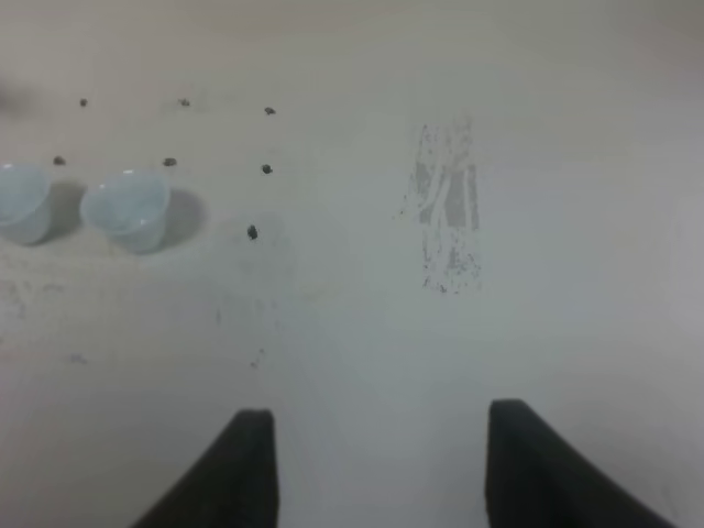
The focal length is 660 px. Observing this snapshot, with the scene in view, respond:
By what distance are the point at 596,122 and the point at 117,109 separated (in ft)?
1.321

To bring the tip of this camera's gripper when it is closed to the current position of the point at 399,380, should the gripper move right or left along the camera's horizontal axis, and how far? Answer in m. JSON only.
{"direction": "right", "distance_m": 0.025}

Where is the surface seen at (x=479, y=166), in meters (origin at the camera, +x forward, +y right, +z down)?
(0.515, 0.100, -0.079)

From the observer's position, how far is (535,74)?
23.03 inches

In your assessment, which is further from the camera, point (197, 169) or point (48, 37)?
point (48, 37)

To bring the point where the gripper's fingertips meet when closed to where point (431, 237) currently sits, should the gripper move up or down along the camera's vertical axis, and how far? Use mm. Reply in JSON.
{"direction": "up", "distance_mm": 53}

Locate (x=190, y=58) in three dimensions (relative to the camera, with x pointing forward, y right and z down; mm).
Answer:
(619, -148, -195)

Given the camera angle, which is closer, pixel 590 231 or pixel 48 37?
pixel 590 231

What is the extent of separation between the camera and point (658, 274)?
444 millimetres

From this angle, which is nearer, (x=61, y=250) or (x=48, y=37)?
(x=61, y=250)

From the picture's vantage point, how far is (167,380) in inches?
16.12

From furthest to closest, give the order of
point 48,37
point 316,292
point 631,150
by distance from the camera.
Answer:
1. point 48,37
2. point 631,150
3. point 316,292

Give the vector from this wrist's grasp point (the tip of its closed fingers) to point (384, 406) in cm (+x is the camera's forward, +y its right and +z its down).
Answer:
(27.2, 1.6, 5.1)

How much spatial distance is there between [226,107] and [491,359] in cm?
32.0

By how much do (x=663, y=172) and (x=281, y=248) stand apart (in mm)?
293

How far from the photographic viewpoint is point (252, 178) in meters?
0.517

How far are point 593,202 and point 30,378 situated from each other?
0.399 meters

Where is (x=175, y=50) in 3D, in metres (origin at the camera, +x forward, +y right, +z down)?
(0.629, -0.165, -0.206)

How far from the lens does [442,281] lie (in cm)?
44.7

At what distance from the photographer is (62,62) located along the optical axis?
623 millimetres

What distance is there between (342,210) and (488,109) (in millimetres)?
165

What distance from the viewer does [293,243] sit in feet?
1.553

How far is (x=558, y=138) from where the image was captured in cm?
53.2

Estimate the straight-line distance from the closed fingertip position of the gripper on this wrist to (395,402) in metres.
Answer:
0.279

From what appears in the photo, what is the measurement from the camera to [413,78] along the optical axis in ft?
1.931

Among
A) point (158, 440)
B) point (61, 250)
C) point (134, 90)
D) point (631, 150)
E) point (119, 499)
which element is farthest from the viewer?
point (134, 90)

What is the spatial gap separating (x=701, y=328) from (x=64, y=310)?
410 mm
